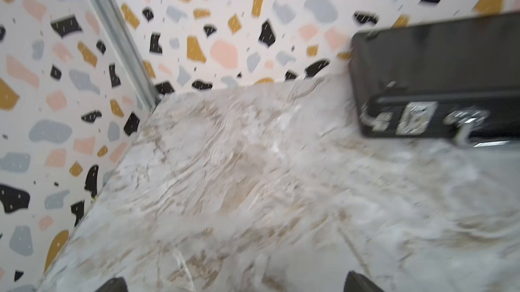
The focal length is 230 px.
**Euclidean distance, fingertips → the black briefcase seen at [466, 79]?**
About 32.6 cm.

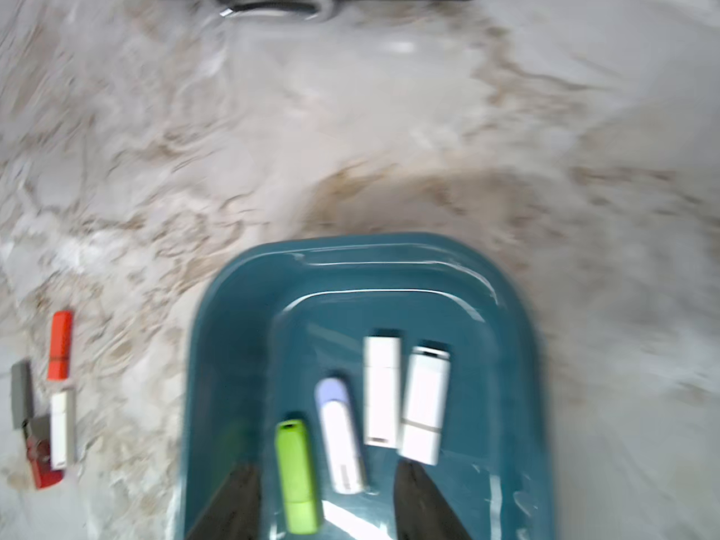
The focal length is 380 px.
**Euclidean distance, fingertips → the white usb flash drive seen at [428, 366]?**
About 11.9 cm.

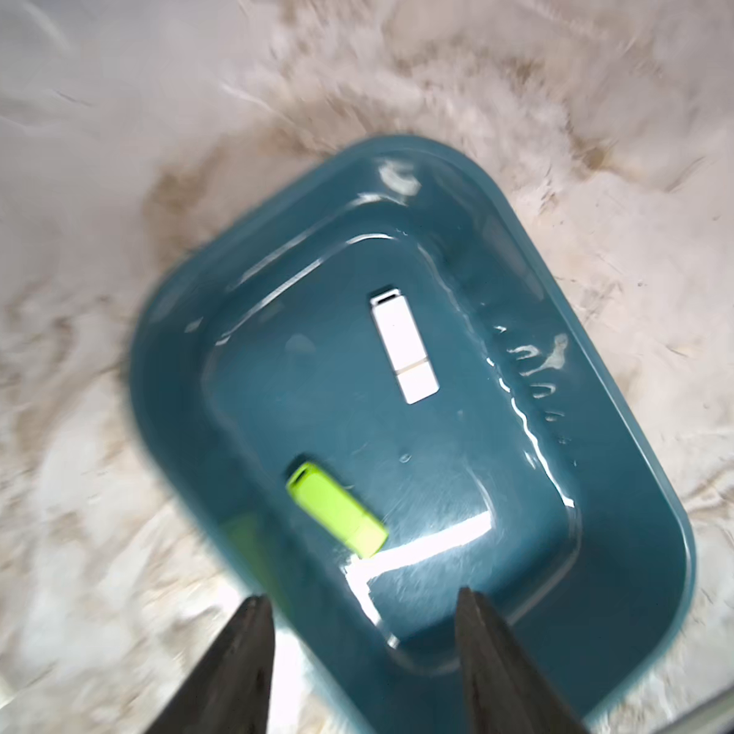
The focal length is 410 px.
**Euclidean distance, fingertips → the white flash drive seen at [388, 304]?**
About 14.5 cm.

